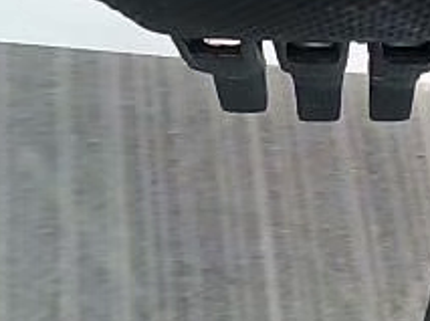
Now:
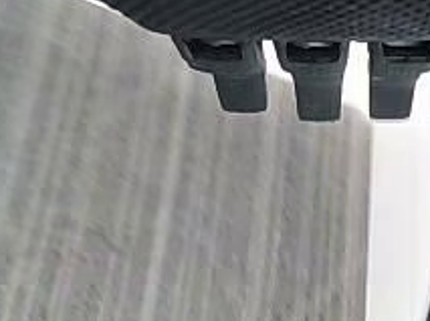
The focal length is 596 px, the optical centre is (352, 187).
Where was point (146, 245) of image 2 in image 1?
[259, 270]
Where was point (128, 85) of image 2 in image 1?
[200, 124]
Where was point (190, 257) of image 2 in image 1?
[301, 270]
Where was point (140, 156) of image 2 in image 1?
[230, 188]
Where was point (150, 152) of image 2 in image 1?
[238, 181]
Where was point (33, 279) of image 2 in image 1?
out of view
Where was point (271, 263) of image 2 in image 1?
[376, 255]
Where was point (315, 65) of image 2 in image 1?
on the gripper
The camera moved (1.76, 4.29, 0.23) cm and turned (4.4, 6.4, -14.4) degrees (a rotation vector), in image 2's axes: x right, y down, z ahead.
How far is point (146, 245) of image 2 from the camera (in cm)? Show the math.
Match in image 1: (259, 270)
Lens distortion: small
Without the rotation = (259, 270) rotated by (-4.4, -6.4, 14.4) degrees = (164, 284)
Disparity in y = 284 - 245 = 39 px
Pixels from centre = 284 - 187 = 97 px
Depth = (focal length × move down - pixels from centre × move ahead) / disparity = (596 × 4.29 - 97 × 0.23) / 39 = (2556.84 - 22.31) / 39 = 2534.53 / 39 = 65.0 cm
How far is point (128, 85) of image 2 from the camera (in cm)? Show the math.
Match in image 1: (200, 124)
Lens distortion: small
Without the rotation = (200, 124) rotated by (-4.4, -6.4, 14.4) degrees = (144, 123)
Disparity in y = 123 - 85 = 38 px
Pixels from centre = 123 - 187 = -64 px
Depth = (focal length × move down - pixels from centre × move ahead) / disparity = (596 × 4.29 - (-64) × 0.23) / 38 = (2556.84 - (-14.72)) / 38 = 2571.56 / 38 = 67.7 cm
